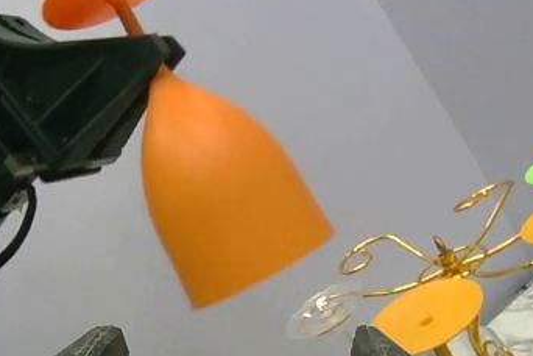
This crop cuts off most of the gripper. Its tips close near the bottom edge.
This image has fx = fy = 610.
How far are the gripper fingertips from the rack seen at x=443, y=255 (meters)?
0.342
